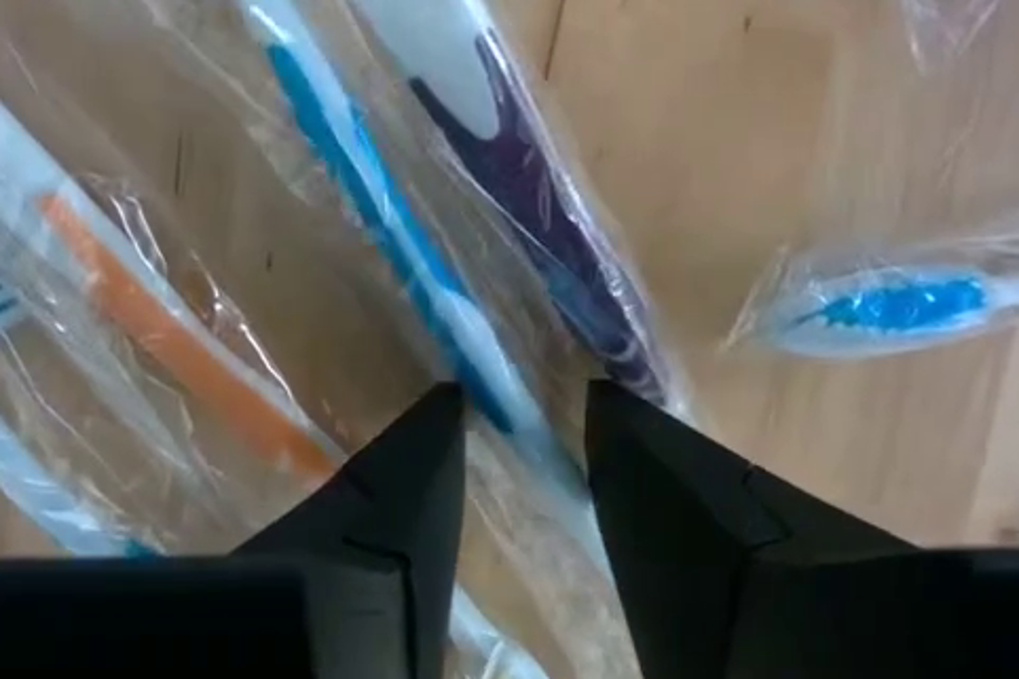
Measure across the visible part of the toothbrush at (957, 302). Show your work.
Real span ~ 1.0 cm
Endpoints: (952, 266), (962, 335)
Span in the image = sqrt((962 - 952)**2 + (335 - 266)**2) = 70 px
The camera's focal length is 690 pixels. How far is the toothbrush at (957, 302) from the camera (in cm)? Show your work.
Distance from the camera = focal length * real span / span in the image = 690 * 1.0 / 70 = 9.9 cm
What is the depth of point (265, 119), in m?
0.100
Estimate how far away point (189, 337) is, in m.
0.104
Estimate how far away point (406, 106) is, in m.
0.101
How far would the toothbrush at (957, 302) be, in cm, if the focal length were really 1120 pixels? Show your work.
Distance from the camera = focal length * real span / span in the image = 1120 * 1.0 / 70 = 16.0 cm
